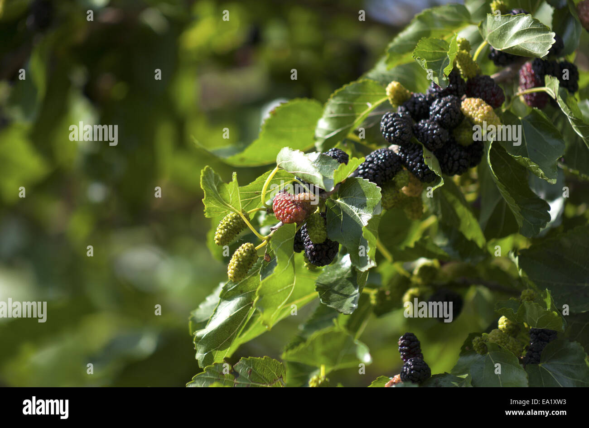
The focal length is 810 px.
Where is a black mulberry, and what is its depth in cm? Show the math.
Position in the image: (380, 166)
Edges: (357, 175), (400, 158)
Apparent span = √((400 - 357)² + (175 - 158)²) = 46 px
Real span ≈ 2.0 cm
Depth = focal length × real span / apparent span = 810 × 2.0 / 46 = 35.2 cm
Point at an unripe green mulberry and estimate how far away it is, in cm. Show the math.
Position in the image: (241, 262)
Edges: (231, 280), (252, 243)
Apparent span = √((252 - 231)² + (280 - 243)²) = 43 px
Real span ≈ 1.8 cm
Depth = focal length × real span / apparent span = 810 × 1.8 / 43 = 33.9 cm
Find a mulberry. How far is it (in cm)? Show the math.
Position in the image: (532, 83)
Edges: (524, 64), (540, 108)
Apparent span = √((540 - 524)² + (108 - 64)²) = 47 px
Real span ≈ 2.3 cm
Depth = focal length × real span / apparent span = 810 × 2.3 / 47 = 39.6 cm
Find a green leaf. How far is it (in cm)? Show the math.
Position in the image: (227, 318)
Edges: (200, 365), (261, 259)
Apparent span = √((261 - 200)² + (365 - 259)²) = 122 px
Real span ≈ 5.4 cm
Depth = focal length × real span / apparent span = 810 × 5.4 / 122 = 35.9 cm
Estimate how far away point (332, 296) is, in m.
0.345
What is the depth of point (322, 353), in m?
0.423
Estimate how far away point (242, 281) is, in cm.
35.3
